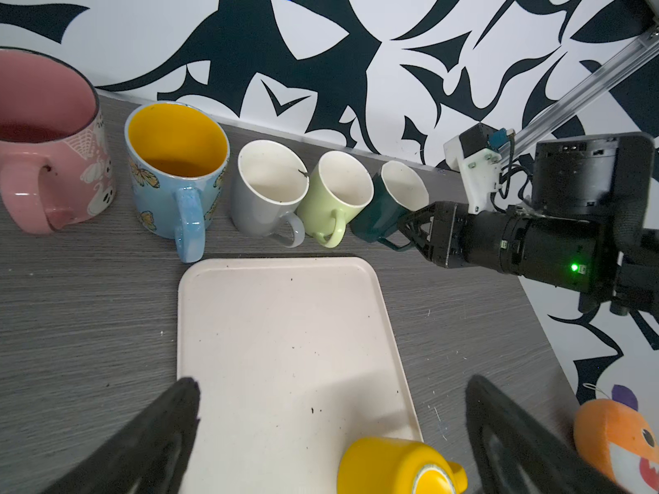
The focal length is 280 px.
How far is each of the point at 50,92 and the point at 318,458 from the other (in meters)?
0.406

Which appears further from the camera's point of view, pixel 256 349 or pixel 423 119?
pixel 423 119

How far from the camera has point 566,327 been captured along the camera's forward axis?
2.079 feet

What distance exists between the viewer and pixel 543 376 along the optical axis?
552 mm

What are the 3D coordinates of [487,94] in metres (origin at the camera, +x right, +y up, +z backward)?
(0.330, 0.299, -0.572)

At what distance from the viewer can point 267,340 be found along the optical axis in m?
0.323

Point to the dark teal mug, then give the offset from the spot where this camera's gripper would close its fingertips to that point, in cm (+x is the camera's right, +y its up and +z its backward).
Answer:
(388, 201), offset (8.1, 10.5, -27.9)

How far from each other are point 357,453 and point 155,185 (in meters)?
0.316

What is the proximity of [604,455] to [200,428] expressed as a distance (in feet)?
1.932

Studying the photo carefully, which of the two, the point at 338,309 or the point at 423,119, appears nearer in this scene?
the point at 338,309

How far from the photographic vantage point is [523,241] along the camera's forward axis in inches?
9.90

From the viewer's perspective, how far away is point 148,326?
0.899 ft

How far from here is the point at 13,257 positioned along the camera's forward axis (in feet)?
0.804

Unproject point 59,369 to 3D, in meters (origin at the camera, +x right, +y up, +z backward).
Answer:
(-0.226, -0.095, -0.232)

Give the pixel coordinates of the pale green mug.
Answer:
(334, 192)

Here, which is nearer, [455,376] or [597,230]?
[597,230]

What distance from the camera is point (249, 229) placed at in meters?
0.339

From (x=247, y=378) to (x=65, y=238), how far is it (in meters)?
0.224

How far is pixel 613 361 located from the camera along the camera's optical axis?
0.570 meters
